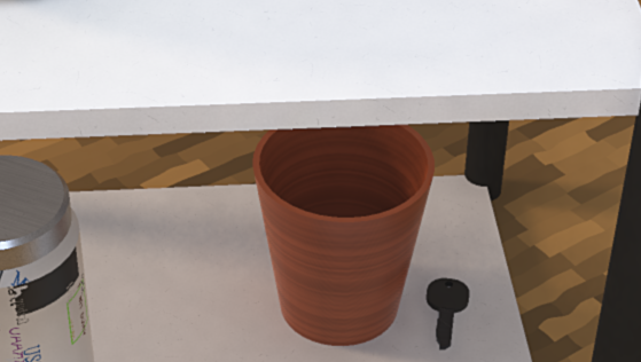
Q: Depth reading at the spot at pixel column 580, row 191? [millimetres] Tell me briefly.
A: 853 millimeters from the camera.
Q: How far off is the jar near column 10, row 303 from whoever took this picture? [millimetres] Tell me briefly.
A: Approximately 626 millimeters.
Q: The cup near column 342, row 257 — depth? [millimetres] Tell me briefly.
A: Looks like 696 millimeters.
Q: The key near column 446, row 305 — depth? [millimetres] Tell me briefly.
A: Estimated at 763 millimeters.
Q: Compute the norm of the vector from the jar near column 10, row 303 to the cup near column 342, row 257. [millimetres] Tell me briefly.
A: Around 152 millimeters.
